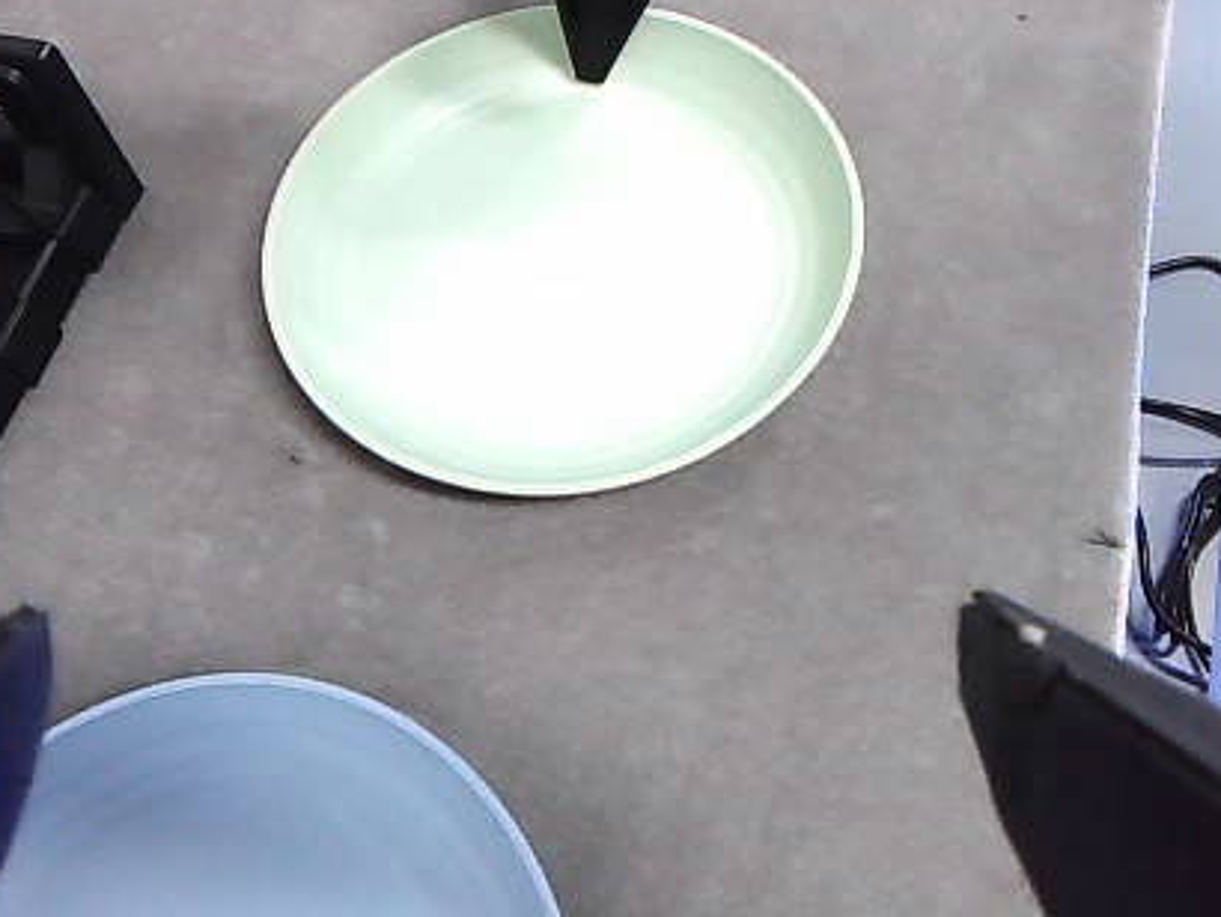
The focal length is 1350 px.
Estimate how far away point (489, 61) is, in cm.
50.6
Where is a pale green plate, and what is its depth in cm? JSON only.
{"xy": [540, 281], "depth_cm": 46.4}
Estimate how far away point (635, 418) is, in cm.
43.2
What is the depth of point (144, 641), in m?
0.419
